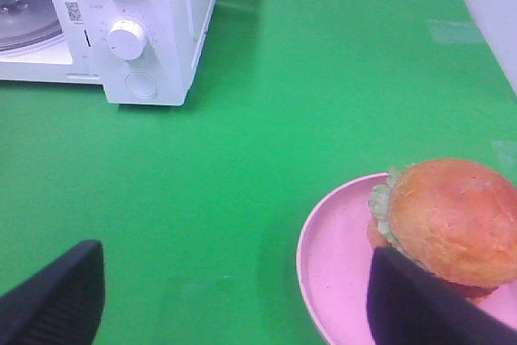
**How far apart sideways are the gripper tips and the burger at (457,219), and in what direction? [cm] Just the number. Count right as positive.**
13.8

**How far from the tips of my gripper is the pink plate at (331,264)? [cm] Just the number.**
28.3

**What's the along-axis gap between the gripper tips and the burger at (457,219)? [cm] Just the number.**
14.8

